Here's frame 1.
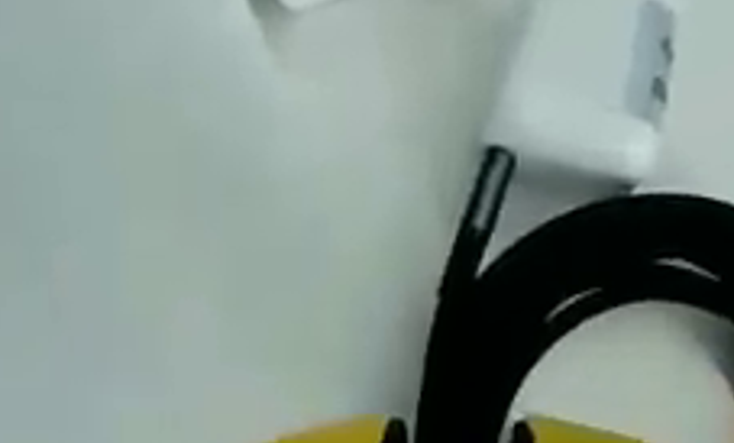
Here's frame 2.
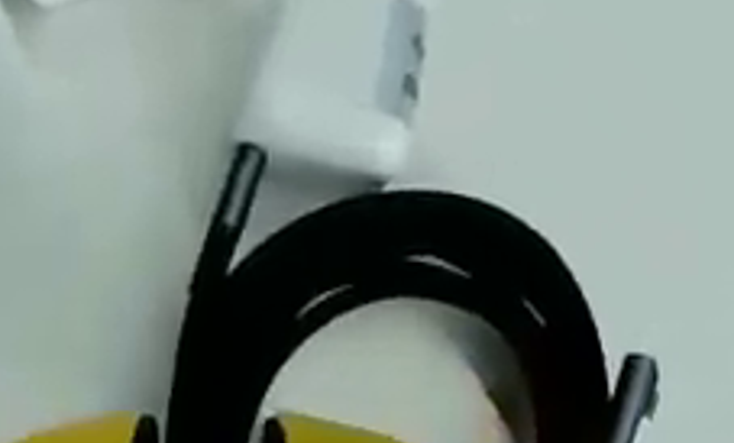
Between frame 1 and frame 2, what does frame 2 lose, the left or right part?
left

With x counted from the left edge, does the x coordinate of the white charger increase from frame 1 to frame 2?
no

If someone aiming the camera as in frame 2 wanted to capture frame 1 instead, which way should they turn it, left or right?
left

